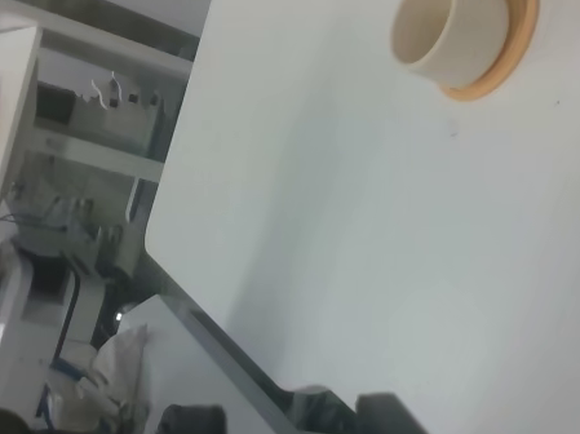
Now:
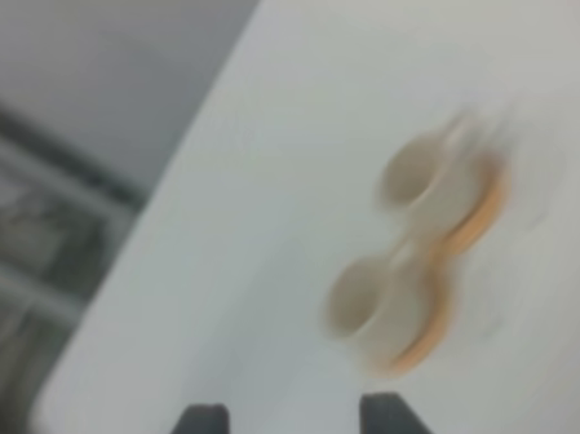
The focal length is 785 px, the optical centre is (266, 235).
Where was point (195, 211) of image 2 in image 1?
[255, 8]
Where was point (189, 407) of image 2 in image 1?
[275, 202]
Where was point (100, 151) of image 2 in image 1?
[173, 12]
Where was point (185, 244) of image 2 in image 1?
[249, 45]
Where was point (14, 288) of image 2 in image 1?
[119, 166]
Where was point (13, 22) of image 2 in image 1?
out of view
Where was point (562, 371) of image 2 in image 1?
out of view
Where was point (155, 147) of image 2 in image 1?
out of view
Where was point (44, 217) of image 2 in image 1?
[135, 95]
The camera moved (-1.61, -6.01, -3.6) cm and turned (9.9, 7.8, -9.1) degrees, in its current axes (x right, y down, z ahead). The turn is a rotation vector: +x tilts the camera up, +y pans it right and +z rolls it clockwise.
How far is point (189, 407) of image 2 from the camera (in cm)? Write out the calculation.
Match in image 1: (275, 202)
Lens distortion: small
With the camera's turn undone = (275, 202) rotated by (-9.9, -7.8, 9.1) degrees = (162, 331)
Shift in y = 331 - 407 = -76 px
Pixels from centre = 331 - 235 = 96 px
Depth = (focal length * move down - pixels from centre * move ahead) / shift = (785 * (-6.01) - 96 * (-3.6)) / (-76) = (-4717.85 - (-345.6)) / (-76) = -4372.25 / (-76) = 57.5 cm
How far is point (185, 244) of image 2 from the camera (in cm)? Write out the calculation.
Match in image 1: (249, 45)
Lens distortion: small
With the camera's turn undone = (249, 45) rotated by (-9.9, -7.8, 9.1) degrees = (162, 174)
Shift in y = 174 - 244 = -70 px
Pixels from centre = 174 - 235 = -61 px
Depth = (focal length * move down - pixels from centre * move ahead) / shift = (785 * (-6.01) - (-61) * (-3.6)) / (-70) = (-4717.85 - 219.6) / (-70) = -4937.45 / (-70) = 70.5 cm
